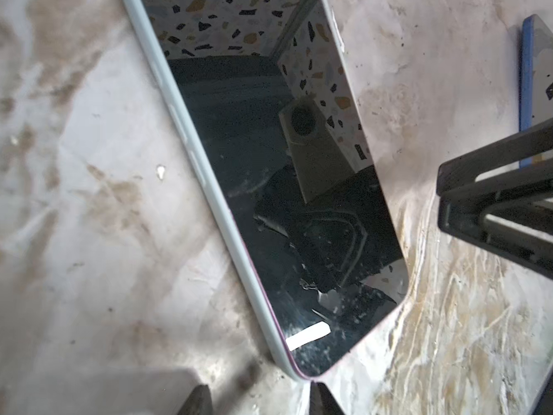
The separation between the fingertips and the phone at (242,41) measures 4.6 inches.
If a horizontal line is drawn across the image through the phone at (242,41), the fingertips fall below it.
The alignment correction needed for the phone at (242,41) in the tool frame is 0.2 inches left and 4.0 inches up.
